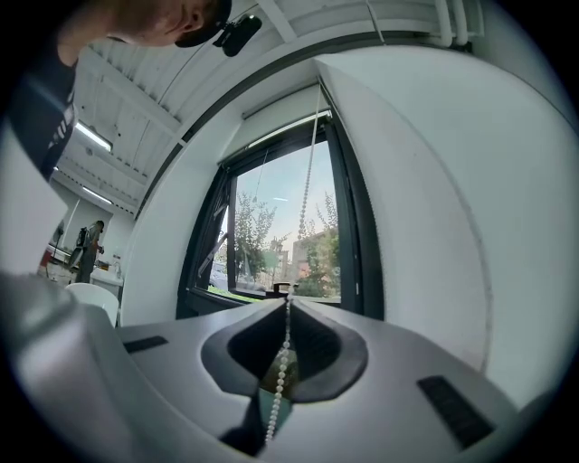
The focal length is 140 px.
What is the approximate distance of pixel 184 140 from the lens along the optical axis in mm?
1250

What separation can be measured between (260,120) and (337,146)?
2.430 ft

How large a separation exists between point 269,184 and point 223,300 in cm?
61.4

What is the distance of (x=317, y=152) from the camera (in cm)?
64.1

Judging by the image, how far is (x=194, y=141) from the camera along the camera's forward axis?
23.83 inches

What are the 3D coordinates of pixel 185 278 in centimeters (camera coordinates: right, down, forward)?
(-50.2, 21.5, 53.0)

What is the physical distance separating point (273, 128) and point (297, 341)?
2.879ft

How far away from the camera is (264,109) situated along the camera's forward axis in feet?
2.843

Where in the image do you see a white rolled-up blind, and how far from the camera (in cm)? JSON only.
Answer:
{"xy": [271, 122], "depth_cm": 69.8}

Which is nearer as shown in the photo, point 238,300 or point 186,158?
point 238,300

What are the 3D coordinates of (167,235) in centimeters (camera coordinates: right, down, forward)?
(-56.0, 0.9, 49.3)

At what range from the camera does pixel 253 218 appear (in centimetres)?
73.2

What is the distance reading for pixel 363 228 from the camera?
25.7 centimetres

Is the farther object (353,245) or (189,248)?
(189,248)

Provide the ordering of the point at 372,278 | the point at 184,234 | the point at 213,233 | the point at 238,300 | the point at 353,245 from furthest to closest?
1. the point at 213,233
2. the point at 184,234
3. the point at 238,300
4. the point at 353,245
5. the point at 372,278

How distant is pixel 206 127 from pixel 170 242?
75.2 centimetres

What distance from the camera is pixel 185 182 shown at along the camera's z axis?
22.86 inches

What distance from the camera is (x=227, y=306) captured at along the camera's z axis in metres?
0.397

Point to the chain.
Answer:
[302, 215]
